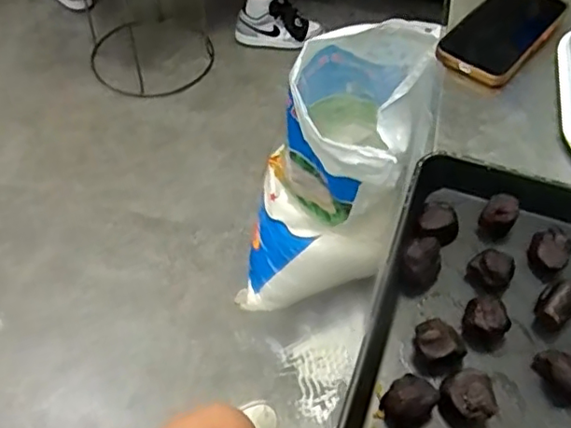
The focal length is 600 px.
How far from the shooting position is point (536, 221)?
0.455m

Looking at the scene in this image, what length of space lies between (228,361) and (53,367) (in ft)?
1.099

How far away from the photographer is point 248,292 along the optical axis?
1.266 meters

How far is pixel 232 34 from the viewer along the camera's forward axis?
1.726 meters

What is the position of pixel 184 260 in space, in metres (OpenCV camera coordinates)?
(-0.220, 0.101, 1.301)

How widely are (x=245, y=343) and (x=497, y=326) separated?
866 millimetres

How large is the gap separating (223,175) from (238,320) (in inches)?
15.22

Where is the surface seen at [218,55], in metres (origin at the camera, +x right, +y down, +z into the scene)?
(-0.184, -0.437, 1.653)

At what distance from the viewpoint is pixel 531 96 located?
1.786 feet

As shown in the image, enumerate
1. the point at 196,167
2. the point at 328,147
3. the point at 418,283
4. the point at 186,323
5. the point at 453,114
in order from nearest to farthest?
the point at 418,283 → the point at 453,114 → the point at 328,147 → the point at 186,323 → the point at 196,167

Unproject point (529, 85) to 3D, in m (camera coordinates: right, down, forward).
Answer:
(0.224, -0.118, 0.554)

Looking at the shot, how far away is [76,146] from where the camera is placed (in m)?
1.463

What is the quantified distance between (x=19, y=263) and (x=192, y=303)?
367 mm

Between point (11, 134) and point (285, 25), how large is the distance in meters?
0.779

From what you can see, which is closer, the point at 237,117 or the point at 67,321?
the point at 67,321

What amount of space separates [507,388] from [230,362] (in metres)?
0.849

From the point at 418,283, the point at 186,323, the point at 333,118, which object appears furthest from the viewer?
the point at 186,323

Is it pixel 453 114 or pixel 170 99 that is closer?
pixel 453 114

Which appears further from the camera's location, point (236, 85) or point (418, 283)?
point (236, 85)

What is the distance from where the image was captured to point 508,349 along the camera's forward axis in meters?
0.403

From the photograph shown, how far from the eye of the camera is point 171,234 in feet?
4.339

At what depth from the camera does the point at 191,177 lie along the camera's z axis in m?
1.440

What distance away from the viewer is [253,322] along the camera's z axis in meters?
1.243
